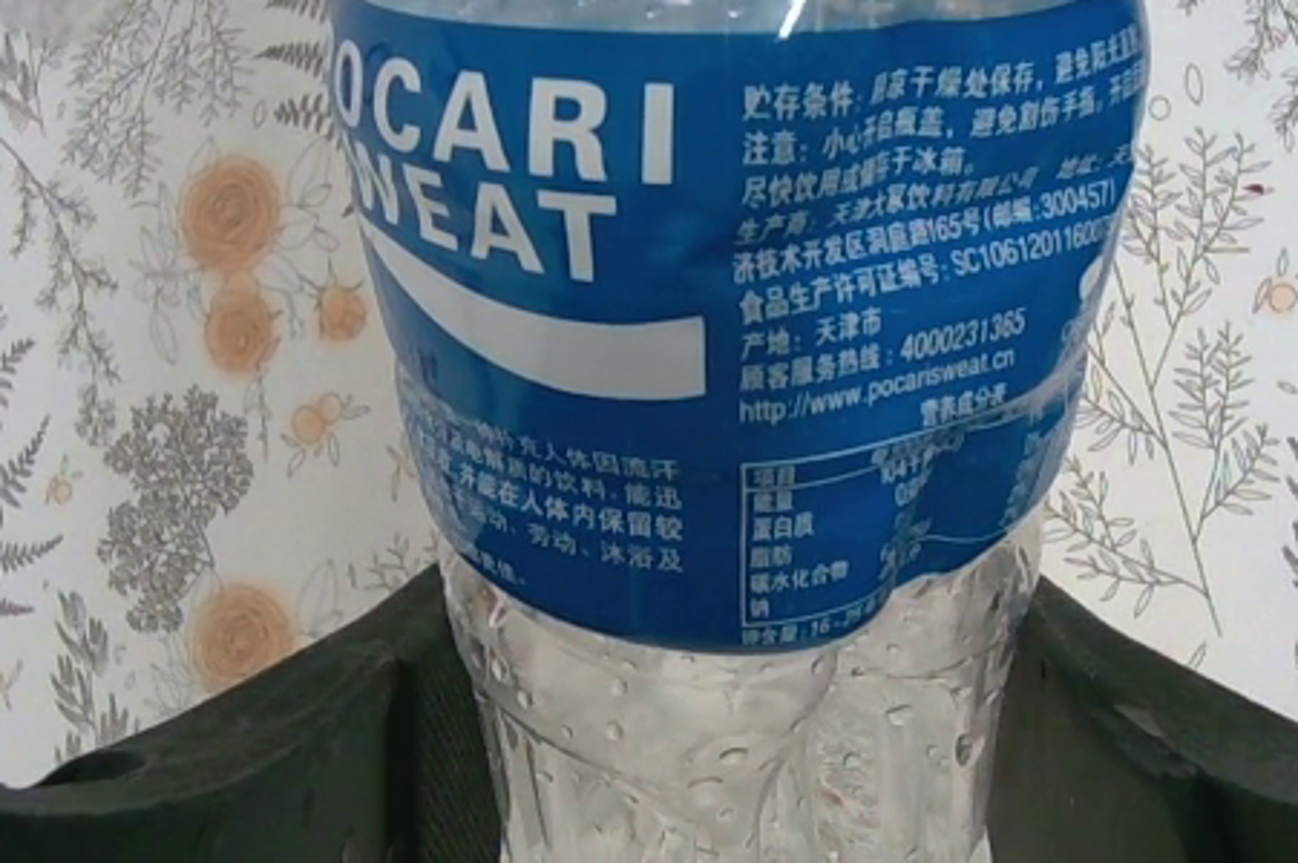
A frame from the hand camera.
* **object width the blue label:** 2.1 inches
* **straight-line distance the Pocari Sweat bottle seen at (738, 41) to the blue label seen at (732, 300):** 0.6 inches
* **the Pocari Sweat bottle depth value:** 2.4 inches
